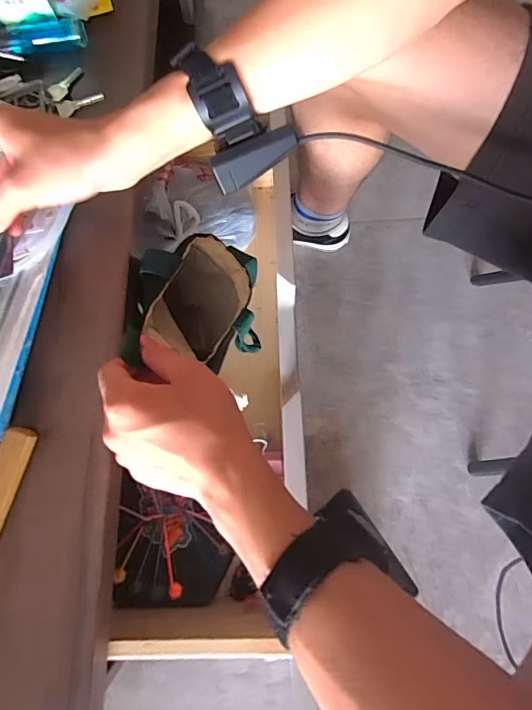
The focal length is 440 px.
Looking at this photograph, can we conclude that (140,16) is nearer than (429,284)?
Yes

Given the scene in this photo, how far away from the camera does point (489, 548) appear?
0.781 meters

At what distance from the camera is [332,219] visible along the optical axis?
722mm

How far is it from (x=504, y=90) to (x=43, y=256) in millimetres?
408

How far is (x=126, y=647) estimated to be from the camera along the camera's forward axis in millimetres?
468

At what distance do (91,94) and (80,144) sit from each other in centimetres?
21.5

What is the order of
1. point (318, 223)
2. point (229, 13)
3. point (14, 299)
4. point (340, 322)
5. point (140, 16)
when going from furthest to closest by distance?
point (229, 13), point (340, 322), point (318, 223), point (140, 16), point (14, 299)

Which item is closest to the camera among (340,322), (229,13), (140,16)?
(140,16)

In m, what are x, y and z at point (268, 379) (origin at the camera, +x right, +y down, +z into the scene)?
(0.003, 0.020, 0.574)

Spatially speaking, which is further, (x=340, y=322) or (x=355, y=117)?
(x=340, y=322)

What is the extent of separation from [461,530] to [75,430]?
0.640m

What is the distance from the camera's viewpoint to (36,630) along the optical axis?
1.187ft

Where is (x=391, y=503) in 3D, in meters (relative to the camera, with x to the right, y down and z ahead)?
(0.200, 0.217, 0.780)

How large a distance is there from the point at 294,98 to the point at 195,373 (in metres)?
0.216

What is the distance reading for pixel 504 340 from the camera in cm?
81.1

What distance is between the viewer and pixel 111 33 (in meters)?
0.445

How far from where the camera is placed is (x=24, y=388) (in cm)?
38.5

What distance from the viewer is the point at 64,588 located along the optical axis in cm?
37.0

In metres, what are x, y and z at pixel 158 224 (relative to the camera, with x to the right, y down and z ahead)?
(-0.135, -0.170, 0.534)

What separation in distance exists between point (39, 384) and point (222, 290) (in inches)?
7.29

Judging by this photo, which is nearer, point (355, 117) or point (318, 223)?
point (355, 117)

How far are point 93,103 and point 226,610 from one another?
1.803 feet

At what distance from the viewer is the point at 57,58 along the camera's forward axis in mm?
431
